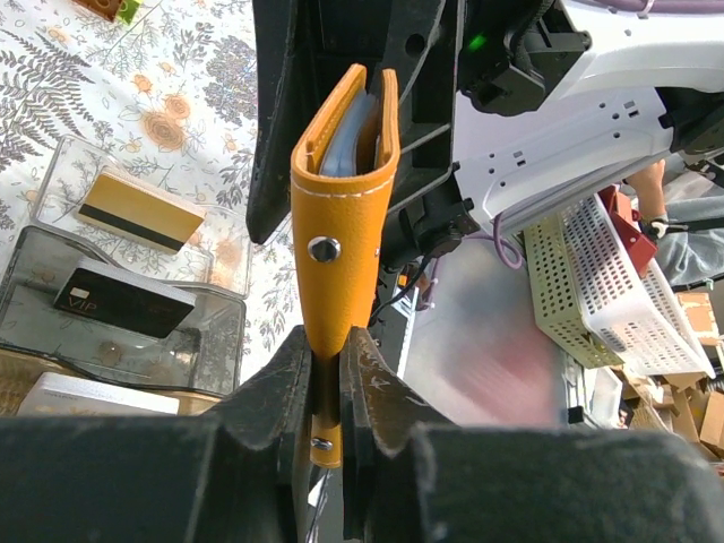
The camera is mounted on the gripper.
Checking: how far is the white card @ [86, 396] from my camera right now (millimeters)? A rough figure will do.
281
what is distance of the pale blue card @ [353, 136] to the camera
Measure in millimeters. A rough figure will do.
112
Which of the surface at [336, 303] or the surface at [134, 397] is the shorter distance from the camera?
surface at [336, 303]
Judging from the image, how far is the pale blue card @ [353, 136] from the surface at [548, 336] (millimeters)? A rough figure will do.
877
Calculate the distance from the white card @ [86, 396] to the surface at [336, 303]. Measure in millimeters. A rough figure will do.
242
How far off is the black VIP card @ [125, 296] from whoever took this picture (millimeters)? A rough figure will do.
339
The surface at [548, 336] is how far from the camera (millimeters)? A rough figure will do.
906
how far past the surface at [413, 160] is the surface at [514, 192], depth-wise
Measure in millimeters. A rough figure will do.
289
